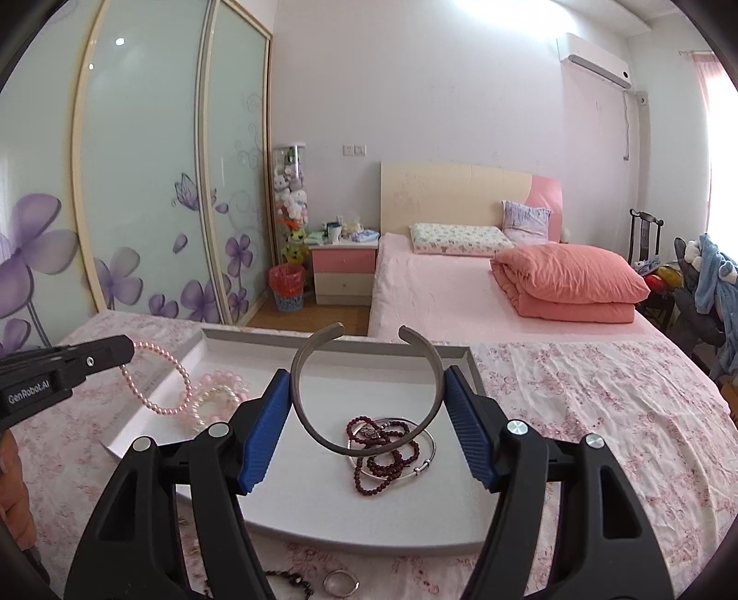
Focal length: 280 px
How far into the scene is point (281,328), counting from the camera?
Approximately 71.1 in.
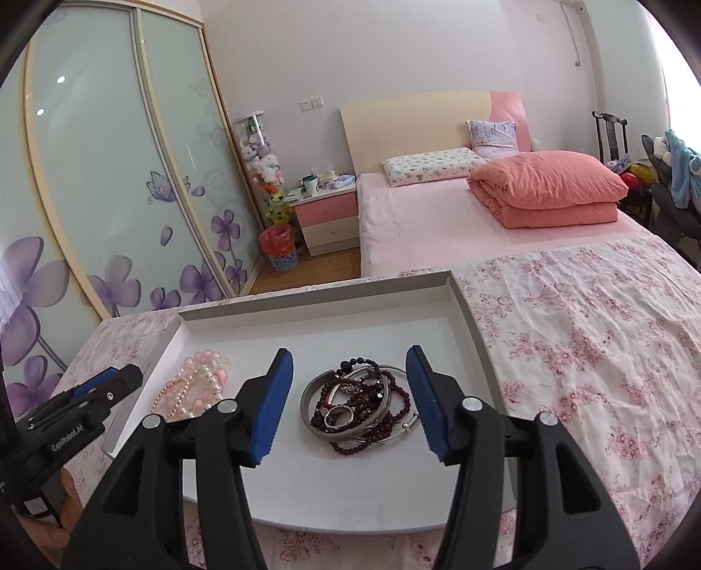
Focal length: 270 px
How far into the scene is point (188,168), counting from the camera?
Approximately 51.4 in.
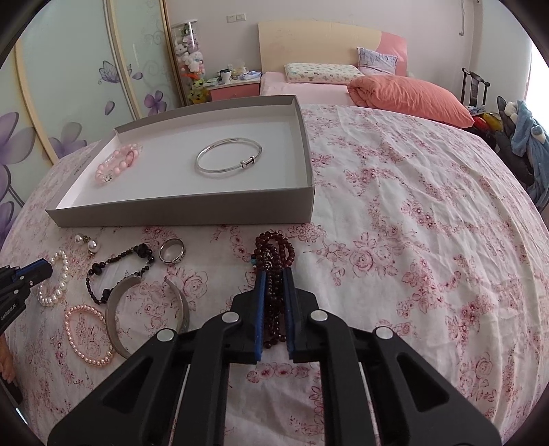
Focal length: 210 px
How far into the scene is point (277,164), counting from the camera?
Approximately 8.0 in.
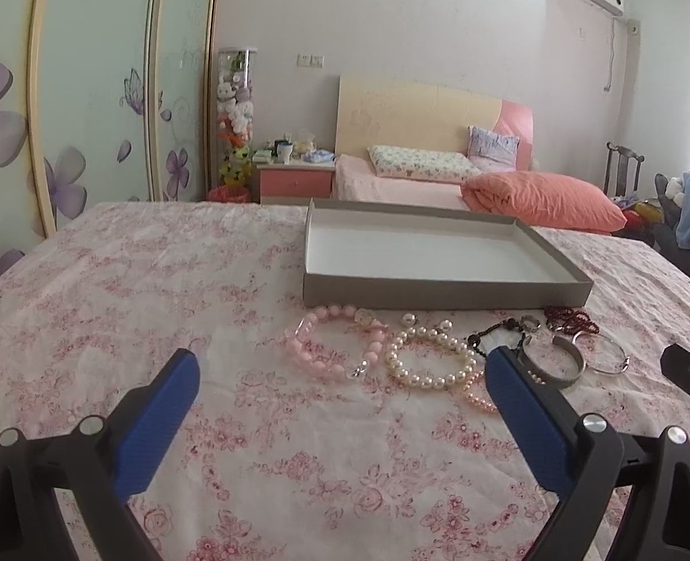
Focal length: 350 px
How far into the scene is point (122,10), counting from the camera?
Approximately 31.3 in.
